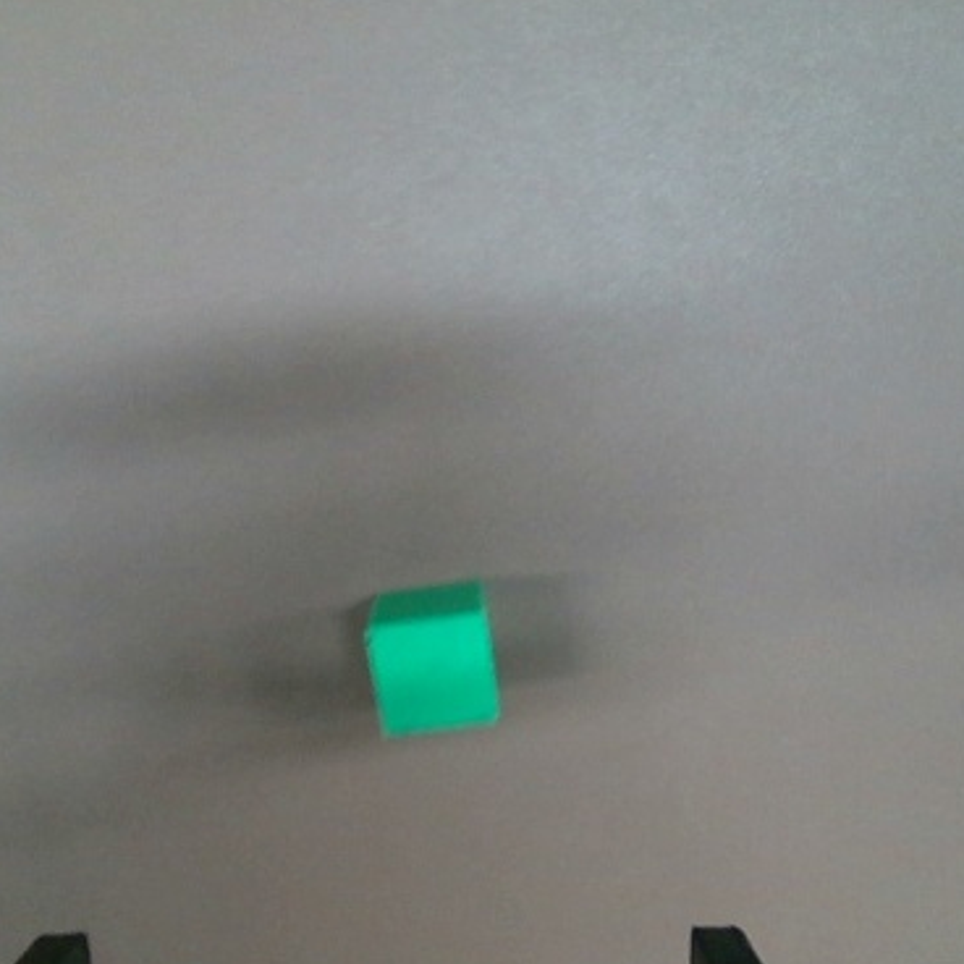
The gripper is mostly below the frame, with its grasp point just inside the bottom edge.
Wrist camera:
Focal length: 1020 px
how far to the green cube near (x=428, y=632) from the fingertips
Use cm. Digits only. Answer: 13.9
